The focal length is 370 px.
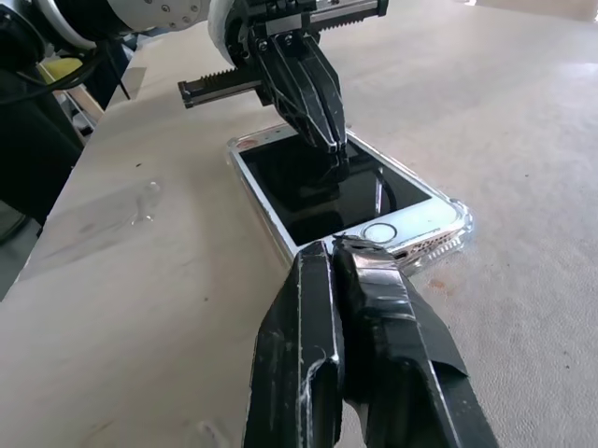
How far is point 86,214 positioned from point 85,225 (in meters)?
0.012

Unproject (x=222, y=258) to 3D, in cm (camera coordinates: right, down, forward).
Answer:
(-2.8, 1.4, 14.5)

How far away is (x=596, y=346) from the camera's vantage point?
8.5 cm

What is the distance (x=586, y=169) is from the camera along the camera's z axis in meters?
0.129

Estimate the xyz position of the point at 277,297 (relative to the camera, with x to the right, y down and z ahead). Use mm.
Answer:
(-3, 15, 73)

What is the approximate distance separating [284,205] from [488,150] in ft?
0.289

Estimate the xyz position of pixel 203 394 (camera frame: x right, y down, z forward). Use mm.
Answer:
(-25, 48, 102)

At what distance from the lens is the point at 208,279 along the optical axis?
137mm

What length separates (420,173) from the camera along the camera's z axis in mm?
151

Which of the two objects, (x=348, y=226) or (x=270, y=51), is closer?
(x=348, y=226)

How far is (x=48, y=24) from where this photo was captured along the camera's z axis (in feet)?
0.841

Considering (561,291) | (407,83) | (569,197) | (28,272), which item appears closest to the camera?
(561,291)

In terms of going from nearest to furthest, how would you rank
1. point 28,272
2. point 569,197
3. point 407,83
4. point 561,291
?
point 561,291
point 569,197
point 28,272
point 407,83

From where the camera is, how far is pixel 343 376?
0.059 m

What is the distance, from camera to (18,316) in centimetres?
15.0

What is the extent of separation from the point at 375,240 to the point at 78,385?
10.5cm

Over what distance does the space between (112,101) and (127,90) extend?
0.050m

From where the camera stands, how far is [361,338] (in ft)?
0.206

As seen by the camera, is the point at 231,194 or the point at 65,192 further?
the point at 65,192

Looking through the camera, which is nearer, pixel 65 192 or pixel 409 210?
pixel 409 210

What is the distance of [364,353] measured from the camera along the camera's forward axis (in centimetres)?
6.1

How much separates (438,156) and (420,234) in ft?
0.176
